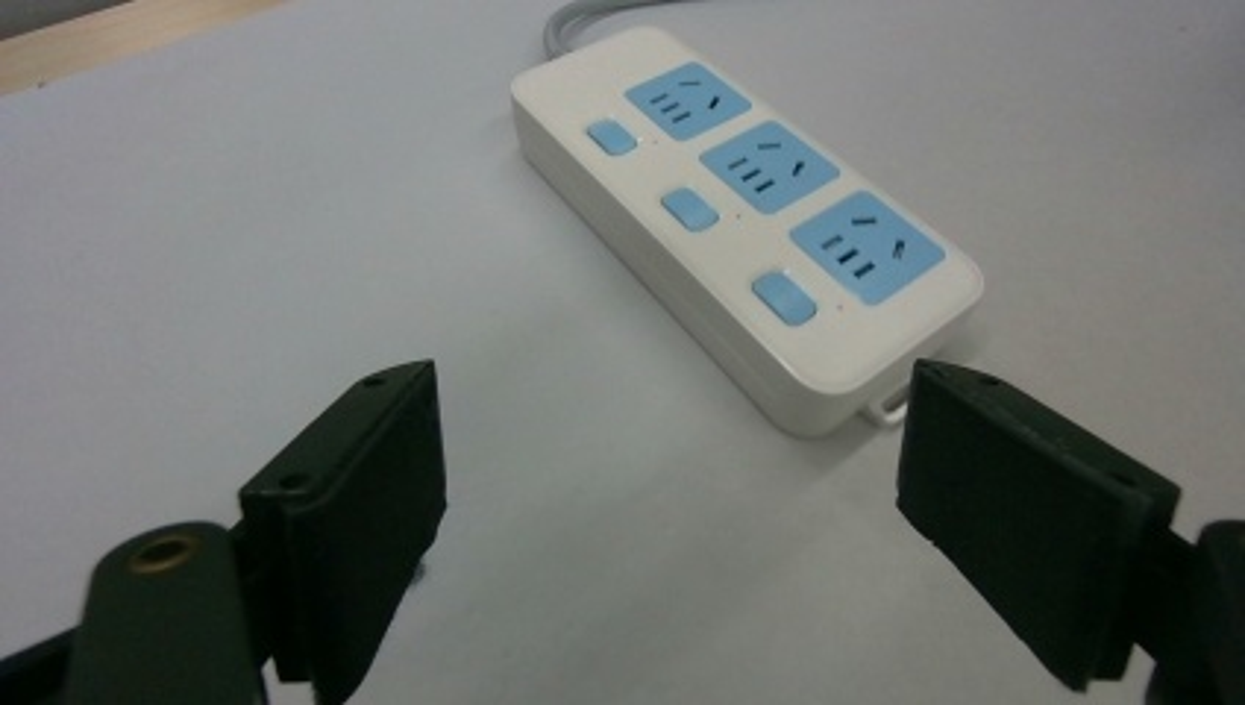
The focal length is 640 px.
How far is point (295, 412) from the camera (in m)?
0.189
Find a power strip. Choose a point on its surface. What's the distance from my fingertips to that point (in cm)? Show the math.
Where the fingertips would meet: at (680, 389), depth ~ 11.2 cm
Power strip: at (814, 286), depth ~ 18.0 cm
Forward = object depth - fingertip depth = 18.0 - 11.2 = 6.8 cm
Right of the fingertips ~ 4.5 cm
Down from the fingertips ~ -2.5 cm
Straight-line distance = sqrt(forward**2 + right**2 + down**2) = sqrt(6.8**2 + 4.5**2 + (-2.5)**2) = 8.5 cm
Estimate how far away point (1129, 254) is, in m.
0.226
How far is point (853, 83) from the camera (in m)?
0.281
